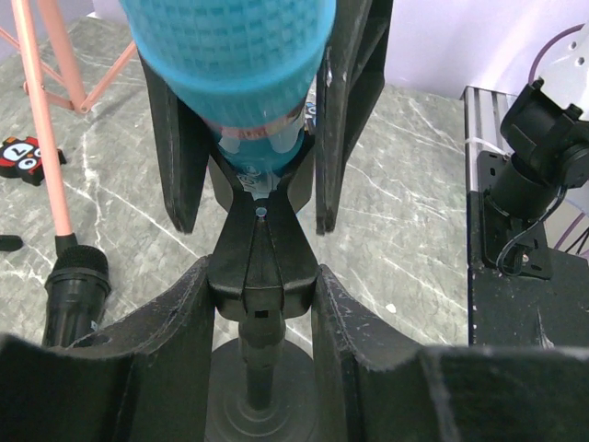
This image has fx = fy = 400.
> In this picture, how far from the camera is pixel (300, 87)?
10.0 cm
> how far is it pixel (162, 146) to pixel (85, 323)
24.8 cm
> Pixel (300, 87) from pixel (216, 291), distance?
6.4 cm
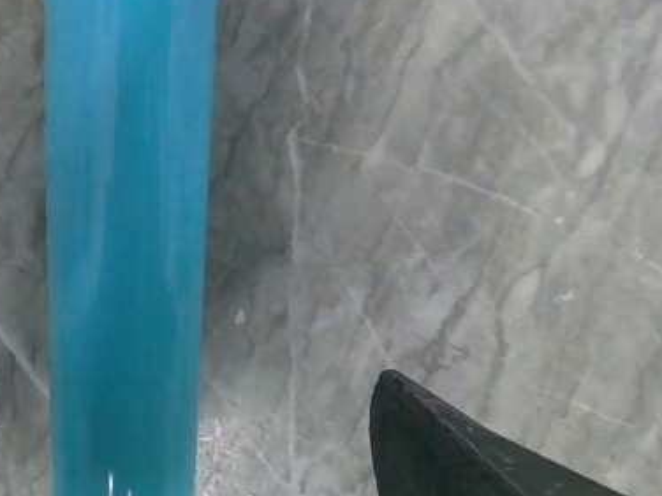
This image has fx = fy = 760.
> In this picture, how far from the camera is pixel (530, 324)?
21.2 cm
> how far is it pixel (585, 159) to pixel (210, 298)
10.5 cm
> Pixel (88, 401) from pixel (530, 324), distance?
12.1 cm
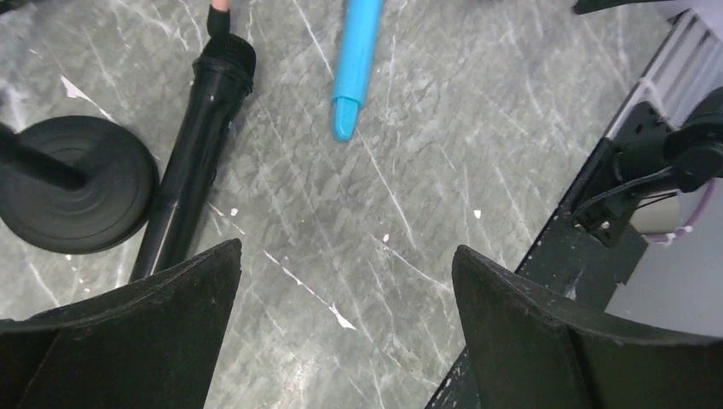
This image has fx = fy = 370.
> In this picture, how far from the camera is pixel (529, 370)?
8.1 cm
> how far is it pixel (280, 265) to pixel (529, 370)
27.1 cm
> Pixel (333, 349) from pixel (425, 29), distance?
34.5 cm
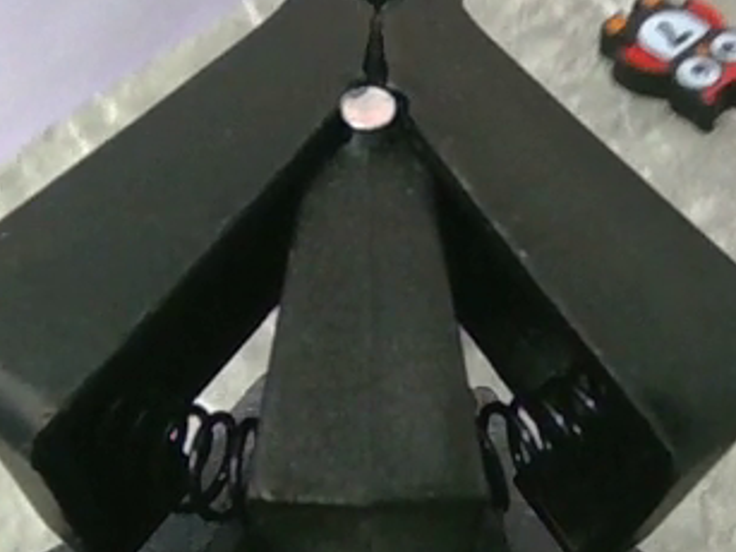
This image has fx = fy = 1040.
> In this picture, how far from the camera is pixel (713, 152)?
43.5 cm
> how far is it pixel (8, 200) to pixel (511, 37)
24.2 cm
> Pixel (449, 459) from pixel (423, 174), distance?
3.5 cm
